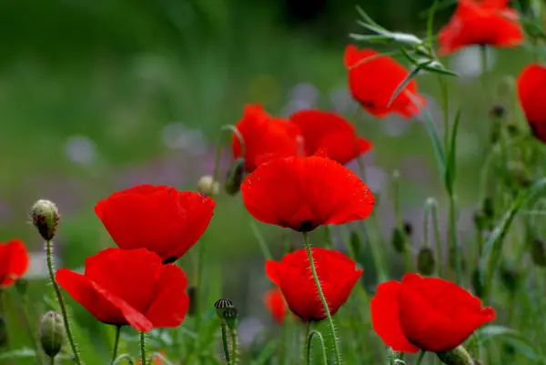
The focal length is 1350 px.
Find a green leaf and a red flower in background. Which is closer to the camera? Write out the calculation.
Green leaf: pixel (452, 155), depth ~ 74.6 cm
Red flower in background: pixel (306, 193), depth ~ 62.2 cm
Depths: 62.2 < 74.6
Closer: red flower in background
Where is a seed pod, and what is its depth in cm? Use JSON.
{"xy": [52, 333], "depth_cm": 61.8}
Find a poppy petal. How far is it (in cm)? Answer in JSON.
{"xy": [389, 318], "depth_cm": 62.1}
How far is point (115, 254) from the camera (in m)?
0.591
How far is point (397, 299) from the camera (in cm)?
62.0
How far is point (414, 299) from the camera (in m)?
0.608
